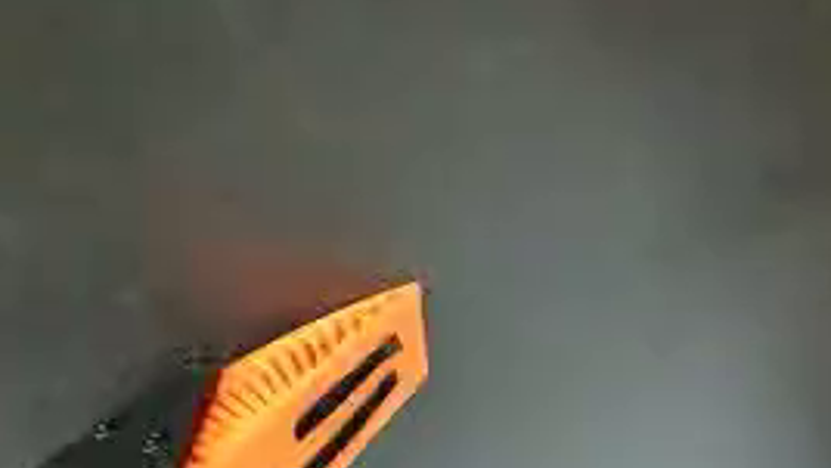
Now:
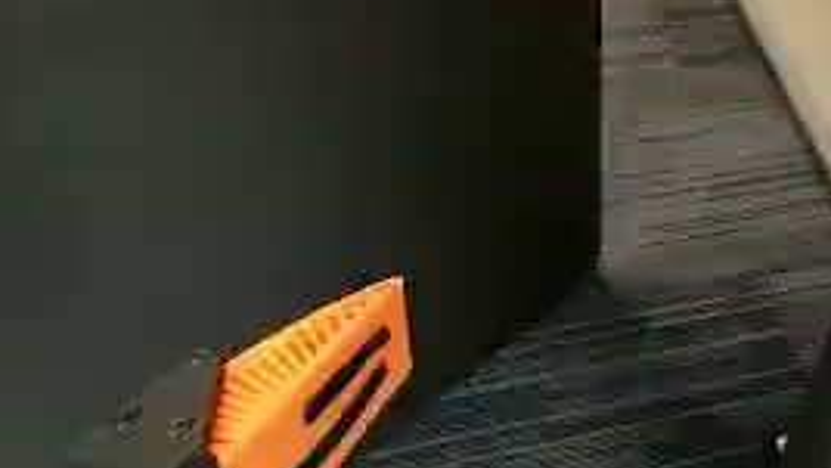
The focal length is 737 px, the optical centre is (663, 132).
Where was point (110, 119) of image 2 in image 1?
out of view
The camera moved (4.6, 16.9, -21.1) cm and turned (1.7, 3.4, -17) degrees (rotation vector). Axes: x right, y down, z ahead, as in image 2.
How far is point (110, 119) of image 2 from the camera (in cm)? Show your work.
In image 1: out of view, so can't triangulate
Depth by eye: about 54.7 cm
